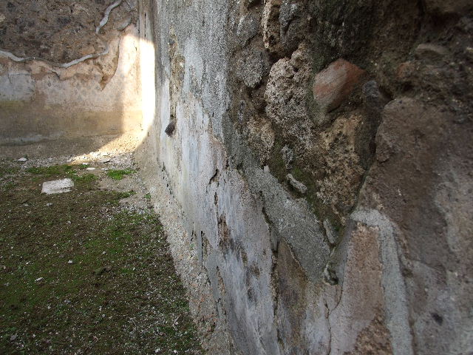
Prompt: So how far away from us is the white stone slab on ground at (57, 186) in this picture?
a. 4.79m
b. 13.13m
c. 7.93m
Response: a

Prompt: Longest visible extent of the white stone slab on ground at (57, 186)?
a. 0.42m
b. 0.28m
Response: b

